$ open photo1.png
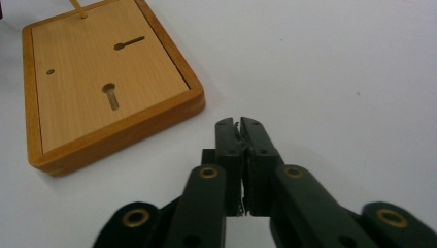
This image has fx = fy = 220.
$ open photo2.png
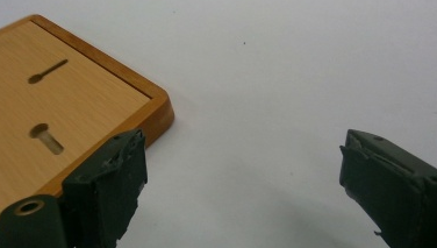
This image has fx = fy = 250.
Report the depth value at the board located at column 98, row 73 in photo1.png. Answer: 0.176 m
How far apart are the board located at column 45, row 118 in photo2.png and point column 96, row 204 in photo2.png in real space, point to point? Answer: 0.105 m
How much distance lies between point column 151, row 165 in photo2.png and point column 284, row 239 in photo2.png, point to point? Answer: 0.079 m
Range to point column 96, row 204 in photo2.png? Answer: 0.063 m
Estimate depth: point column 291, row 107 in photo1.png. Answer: 0.172 m
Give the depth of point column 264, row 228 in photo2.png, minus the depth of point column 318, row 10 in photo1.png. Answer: -0.119 m
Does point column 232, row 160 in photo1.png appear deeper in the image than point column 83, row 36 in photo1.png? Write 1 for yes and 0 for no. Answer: 0
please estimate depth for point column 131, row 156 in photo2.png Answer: 0.079 m
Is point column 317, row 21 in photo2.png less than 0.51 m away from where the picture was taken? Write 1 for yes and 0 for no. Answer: 1
